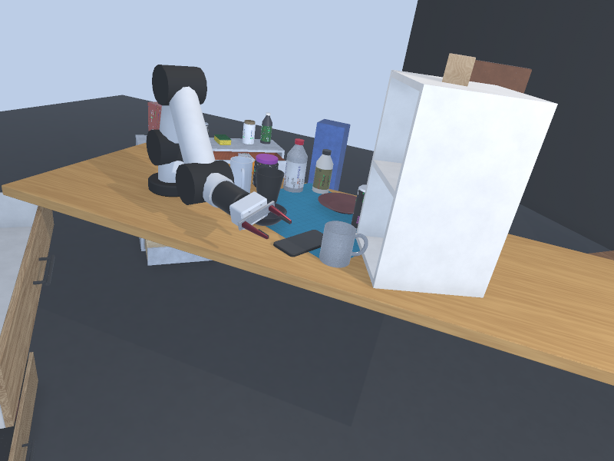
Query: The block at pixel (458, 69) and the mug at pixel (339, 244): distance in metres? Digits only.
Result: 0.45
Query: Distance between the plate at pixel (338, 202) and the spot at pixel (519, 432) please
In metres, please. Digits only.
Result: 1.28
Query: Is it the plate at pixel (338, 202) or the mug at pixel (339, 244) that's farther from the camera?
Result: plate
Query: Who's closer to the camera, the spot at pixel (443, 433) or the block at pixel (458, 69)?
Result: block at pixel (458, 69)
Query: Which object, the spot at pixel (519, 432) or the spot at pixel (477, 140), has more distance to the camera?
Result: spot at pixel (519, 432)
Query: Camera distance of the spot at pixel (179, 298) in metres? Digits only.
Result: 2.27
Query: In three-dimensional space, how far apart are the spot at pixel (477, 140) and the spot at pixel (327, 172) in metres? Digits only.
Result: 0.66
